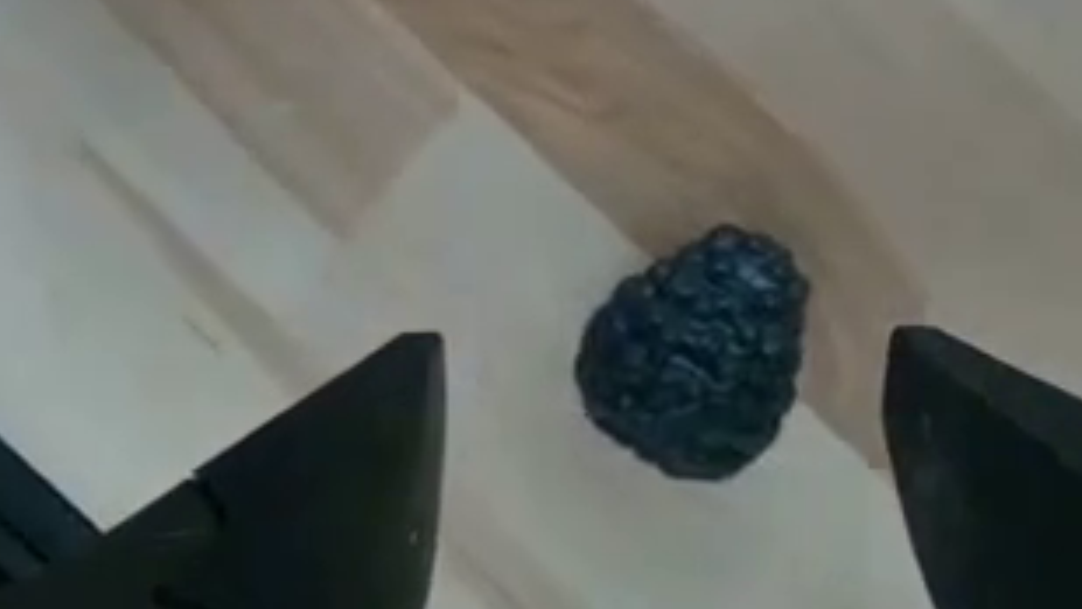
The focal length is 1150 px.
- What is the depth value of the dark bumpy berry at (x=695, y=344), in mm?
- 121 mm
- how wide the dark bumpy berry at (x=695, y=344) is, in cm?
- 2.2 cm
